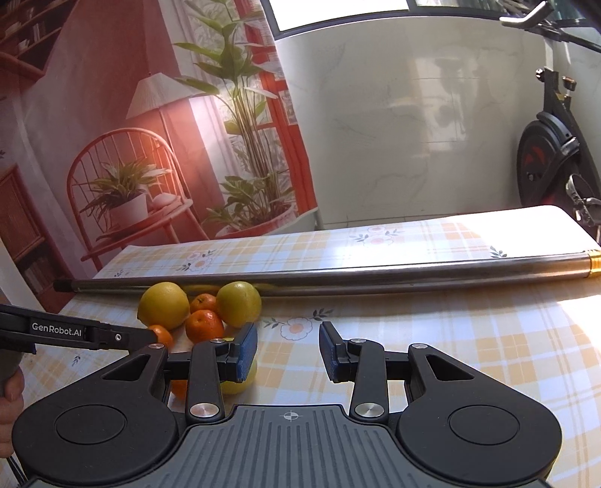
What's the distance from my viewpoint to the spot at pixel (231, 219)?
a) 1564 millimetres
b) 1051 millimetres

b)

Given 2500 millimetres, is the spot at pixel (438, 137) nearer the camera than that?
a) Yes
b) No

a)

The spot at pixel (184, 198) farther than the spot at pixel (413, 388) by?
a) 856 millimetres
b) 593 millimetres
c) 410 millimetres
d) 284 millimetres

a)

In this picture, how far from the camera is the spot at pixel (447, 369)?
a) 73 millimetres
b) 103 millimetres
c) 37 millimetres
d) 52 millimetres

a)

How far does the camera sit from the spot at pixel (515, 219)?
a) 301 millimetres
b) 1355 millimetres
c) 497 millimetres
d) 821 millimetres

a)

Report the point-to-point distance between the spot at pixel (438, 137) and the spot at pixel (413, 388).
a) 5607 millimetres
b) 3457 millimetres
c) 2131 millimetres
d) 1314 millimetres

d)

What's the as-the-crow-flies distance from the spot at pixel (515, 219) to the spot at pixel (447, 369)?
a) 219 millimetres
b) 372 millimetres
c) 129 millimetres
d) 76 millimetres

b)

What depth would a depth sensor at the camera report for the spot at pixel (253, 231)?
a) 490 millimetres
b) 1094 millimetres
c) 328 millimetres
d) 732 millimetres

b)

